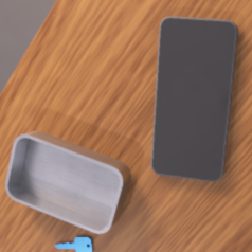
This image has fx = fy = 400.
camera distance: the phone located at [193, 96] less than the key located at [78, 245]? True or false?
true
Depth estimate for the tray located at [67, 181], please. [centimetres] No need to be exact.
43 cm
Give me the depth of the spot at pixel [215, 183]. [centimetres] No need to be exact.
38 cm
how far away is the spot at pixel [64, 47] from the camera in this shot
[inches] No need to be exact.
16 in
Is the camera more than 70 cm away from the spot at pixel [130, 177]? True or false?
false
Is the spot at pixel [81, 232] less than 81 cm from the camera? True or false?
true
